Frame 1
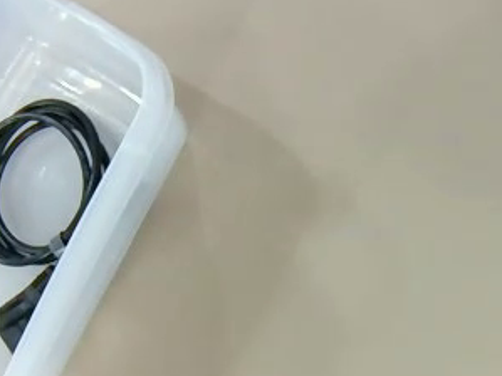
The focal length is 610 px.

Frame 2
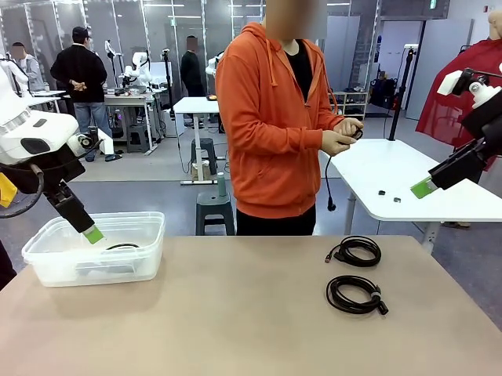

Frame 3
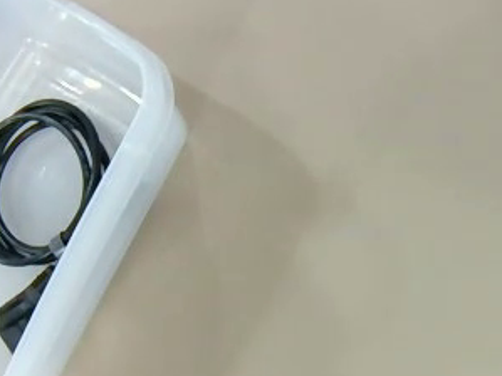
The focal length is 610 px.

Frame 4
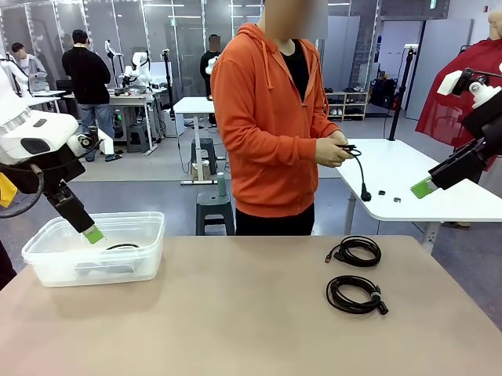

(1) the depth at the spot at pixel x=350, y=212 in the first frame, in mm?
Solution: Somewhere near 414 millimetres.
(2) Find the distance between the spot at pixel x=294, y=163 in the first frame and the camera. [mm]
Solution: Its depth is about 427 millimetres.
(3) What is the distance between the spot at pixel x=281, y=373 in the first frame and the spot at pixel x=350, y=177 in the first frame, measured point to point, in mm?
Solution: My estimate is 146 millimetres.
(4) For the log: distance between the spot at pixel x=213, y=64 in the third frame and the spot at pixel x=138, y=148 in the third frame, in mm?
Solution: Around 137 millimetres, point to point.
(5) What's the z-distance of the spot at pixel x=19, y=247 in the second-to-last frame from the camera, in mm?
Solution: The spot at pixel x=19, y=247 in the second-to-last frame sits about 429 millimetres away.
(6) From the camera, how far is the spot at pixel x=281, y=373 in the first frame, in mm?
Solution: Estimated at 412 millimetres.
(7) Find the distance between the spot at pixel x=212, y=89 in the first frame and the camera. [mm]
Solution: About 447 millimetres.
